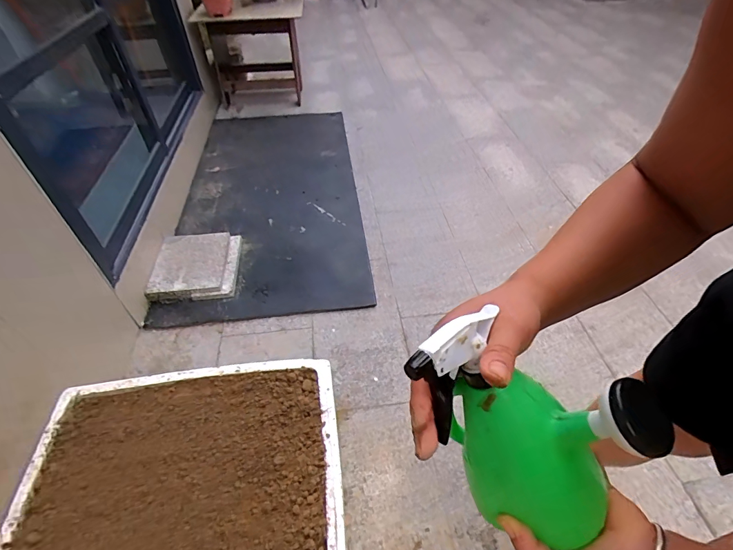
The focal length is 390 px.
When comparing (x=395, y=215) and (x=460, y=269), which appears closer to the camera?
(x=460, y=269)

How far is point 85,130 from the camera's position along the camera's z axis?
220.7 cm

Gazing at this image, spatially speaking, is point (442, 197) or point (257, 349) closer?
point (257, 349)

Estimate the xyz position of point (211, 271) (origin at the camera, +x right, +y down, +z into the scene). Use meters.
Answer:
(-0.574, -0.012, 1.432)

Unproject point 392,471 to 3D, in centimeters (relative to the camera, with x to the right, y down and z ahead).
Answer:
(6.6, 50.3, 99.0)

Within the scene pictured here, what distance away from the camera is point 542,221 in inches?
67.83

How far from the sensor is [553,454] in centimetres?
28.2

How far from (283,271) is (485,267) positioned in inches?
30.95

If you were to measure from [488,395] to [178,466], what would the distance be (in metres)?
0.705

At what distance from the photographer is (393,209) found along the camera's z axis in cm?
182.3

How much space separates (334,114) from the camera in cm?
252.4

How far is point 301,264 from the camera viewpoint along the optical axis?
1.528 metres

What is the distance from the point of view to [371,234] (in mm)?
1684

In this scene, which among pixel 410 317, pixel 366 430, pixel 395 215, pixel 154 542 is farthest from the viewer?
pixel 395 215

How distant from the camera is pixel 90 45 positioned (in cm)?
156.6

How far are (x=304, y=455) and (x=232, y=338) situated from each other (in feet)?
2.090

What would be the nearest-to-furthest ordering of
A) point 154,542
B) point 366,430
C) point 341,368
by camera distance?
point 154,542
point 366,430
point 341,368

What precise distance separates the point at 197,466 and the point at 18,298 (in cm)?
81.3

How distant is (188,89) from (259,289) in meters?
1.809

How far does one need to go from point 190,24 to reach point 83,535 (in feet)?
8.262

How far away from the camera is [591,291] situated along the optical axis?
1.147ft

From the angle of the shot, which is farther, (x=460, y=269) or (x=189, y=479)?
(x=460, y=269)

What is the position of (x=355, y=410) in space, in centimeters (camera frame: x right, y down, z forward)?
(-3.1, 38.8, 110.6)
